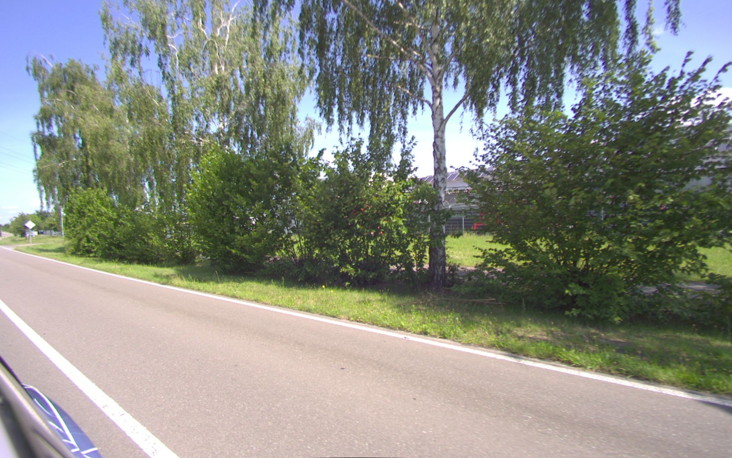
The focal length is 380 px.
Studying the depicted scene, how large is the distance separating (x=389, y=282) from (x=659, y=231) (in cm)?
617

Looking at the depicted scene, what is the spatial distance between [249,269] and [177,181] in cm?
676

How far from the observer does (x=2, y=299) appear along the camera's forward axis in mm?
9030

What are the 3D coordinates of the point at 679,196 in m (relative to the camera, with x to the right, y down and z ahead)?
(4.02, -0.38, 4.78)

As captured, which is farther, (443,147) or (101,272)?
(101,272)

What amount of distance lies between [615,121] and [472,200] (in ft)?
7.90

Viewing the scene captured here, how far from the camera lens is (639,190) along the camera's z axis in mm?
5343

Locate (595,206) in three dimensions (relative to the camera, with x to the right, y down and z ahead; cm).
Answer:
(372, -32, 602)

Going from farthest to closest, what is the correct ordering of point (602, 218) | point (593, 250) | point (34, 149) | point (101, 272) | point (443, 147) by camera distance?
point (34, 149) → point (101, 272) → point (443, 147) → point (593, 250) → point (602, 218)

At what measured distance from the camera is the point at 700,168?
564 cm

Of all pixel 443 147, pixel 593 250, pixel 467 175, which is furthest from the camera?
pixel 443 147

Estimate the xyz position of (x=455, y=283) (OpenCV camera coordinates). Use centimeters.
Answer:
(222, 128, 892)

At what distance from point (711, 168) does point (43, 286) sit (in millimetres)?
15538

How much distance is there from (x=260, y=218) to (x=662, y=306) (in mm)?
9900

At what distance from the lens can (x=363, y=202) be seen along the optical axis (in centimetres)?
880

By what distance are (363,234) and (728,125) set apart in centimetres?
668

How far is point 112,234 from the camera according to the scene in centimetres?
1894

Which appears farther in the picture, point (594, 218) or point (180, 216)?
point (180, 216)

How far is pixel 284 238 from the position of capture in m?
10.4

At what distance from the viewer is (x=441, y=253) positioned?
9112mm

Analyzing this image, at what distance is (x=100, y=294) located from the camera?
372 inches

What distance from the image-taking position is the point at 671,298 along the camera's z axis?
19.0ft

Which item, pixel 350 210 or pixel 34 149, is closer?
pixel 350 210
